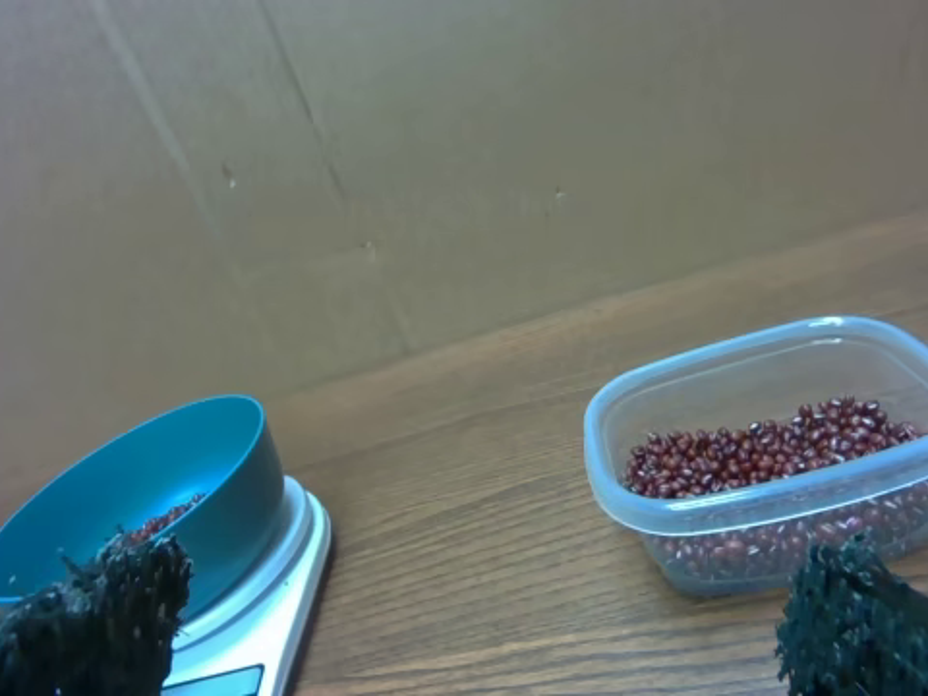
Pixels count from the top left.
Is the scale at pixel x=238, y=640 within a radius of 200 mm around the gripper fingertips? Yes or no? no
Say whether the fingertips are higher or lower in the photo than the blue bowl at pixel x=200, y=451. lower
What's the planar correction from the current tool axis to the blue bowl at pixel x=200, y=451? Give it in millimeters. left 208 mm / down 180 mm
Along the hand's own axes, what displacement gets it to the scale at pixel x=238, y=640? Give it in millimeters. left 138 mm / down 213 mm / forward 166 mm
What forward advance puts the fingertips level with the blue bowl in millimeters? 296 mm
